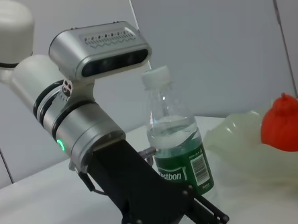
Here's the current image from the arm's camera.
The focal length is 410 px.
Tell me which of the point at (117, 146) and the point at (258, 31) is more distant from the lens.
The point at (258, 31).
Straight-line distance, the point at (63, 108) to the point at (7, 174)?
0.530 m.
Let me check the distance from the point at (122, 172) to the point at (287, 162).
0.216 m.
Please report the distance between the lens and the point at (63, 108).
0.411 m.
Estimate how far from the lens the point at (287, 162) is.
0.480 m.
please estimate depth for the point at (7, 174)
0.874 m.
